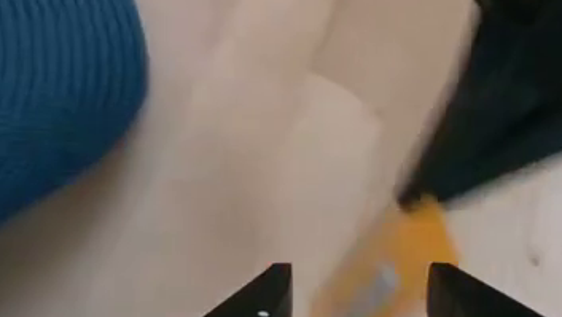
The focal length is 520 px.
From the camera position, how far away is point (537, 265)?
283 mm

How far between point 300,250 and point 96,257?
86 millimetres

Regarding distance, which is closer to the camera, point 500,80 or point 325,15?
point 500,80

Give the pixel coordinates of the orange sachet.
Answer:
[373,295]

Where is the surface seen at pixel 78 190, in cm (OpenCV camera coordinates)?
(-7.9, 1.3, 20.4)

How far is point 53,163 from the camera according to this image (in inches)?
7.66

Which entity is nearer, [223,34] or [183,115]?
[183,115]

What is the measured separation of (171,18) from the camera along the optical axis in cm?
26.0

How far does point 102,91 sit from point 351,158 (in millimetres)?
122

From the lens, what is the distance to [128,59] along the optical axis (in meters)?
0.226

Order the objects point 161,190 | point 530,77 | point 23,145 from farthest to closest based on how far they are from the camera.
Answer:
point 161,190
point 23,145
point 530,77

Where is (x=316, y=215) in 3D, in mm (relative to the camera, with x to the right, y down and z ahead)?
(17, 27, 240)

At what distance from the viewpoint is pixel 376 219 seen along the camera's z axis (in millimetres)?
253

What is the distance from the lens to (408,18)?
33.5 cm

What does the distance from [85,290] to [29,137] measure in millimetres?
61

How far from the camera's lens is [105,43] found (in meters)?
0.226

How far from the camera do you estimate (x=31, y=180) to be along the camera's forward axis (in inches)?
7.46

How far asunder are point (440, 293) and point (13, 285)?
0.151 metres
